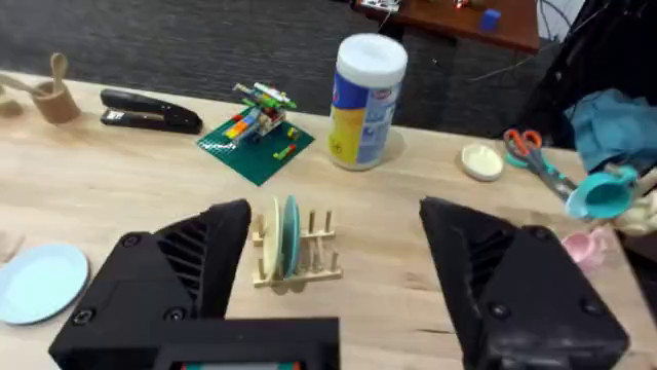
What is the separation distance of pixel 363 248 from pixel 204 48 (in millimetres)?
2292

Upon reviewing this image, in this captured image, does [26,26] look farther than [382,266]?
Yes

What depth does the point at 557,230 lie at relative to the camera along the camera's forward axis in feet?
2.121

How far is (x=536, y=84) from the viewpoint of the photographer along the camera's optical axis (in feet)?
8.374

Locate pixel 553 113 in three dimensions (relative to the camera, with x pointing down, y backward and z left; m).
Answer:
(-0.397, -2.255, -1.327)

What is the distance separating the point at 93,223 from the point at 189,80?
6.090ft

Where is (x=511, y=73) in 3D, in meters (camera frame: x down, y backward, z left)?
(-0.741, -2.617, -1.246)

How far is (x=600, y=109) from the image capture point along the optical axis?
6.430 ft

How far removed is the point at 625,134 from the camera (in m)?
1.814

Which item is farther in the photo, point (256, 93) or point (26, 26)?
point (26, 26)

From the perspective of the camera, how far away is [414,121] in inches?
86.19

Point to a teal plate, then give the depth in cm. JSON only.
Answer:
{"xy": [291, 242], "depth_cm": 48.6}

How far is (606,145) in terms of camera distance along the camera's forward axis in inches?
72.33

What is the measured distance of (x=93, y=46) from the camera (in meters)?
2.381

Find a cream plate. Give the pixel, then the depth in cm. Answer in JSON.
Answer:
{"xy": [269, 247], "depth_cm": 51.6}

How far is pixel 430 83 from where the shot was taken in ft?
8.026

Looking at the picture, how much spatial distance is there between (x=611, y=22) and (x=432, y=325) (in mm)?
2129

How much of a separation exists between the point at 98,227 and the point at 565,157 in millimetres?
874

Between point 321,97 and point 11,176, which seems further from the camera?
point 321,97
